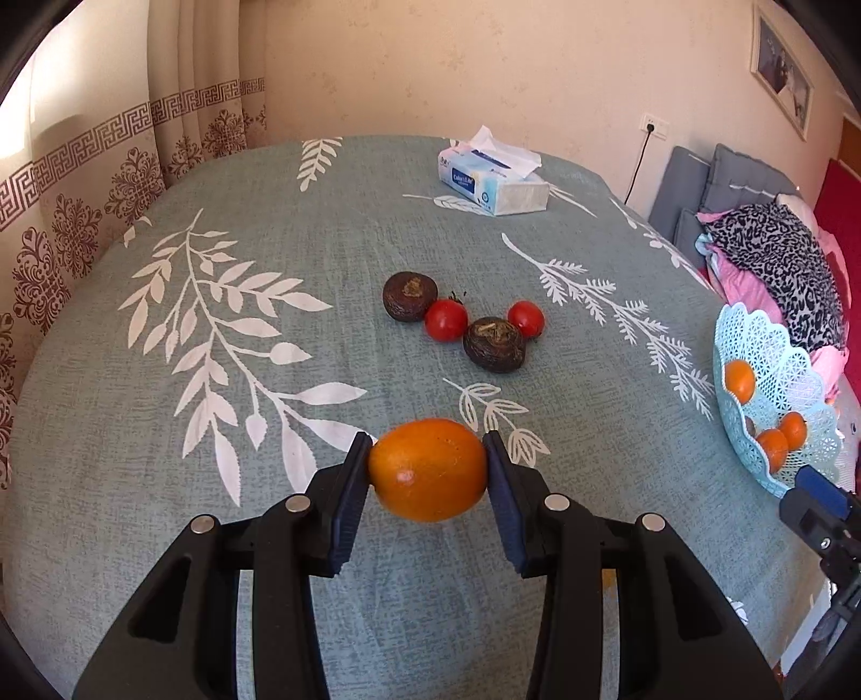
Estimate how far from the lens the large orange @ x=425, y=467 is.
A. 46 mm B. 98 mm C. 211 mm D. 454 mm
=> B
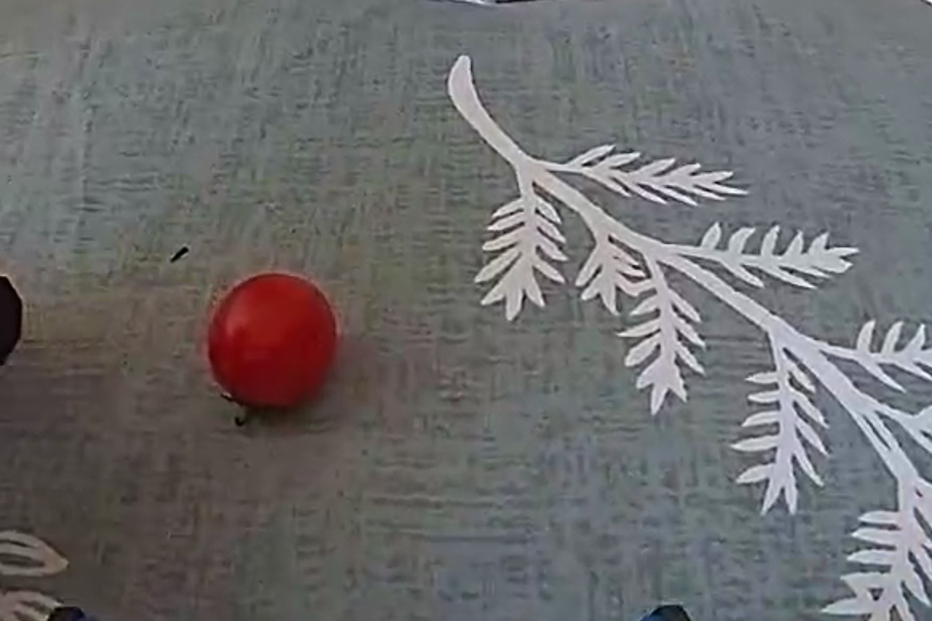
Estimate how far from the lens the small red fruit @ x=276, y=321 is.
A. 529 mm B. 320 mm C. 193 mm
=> C
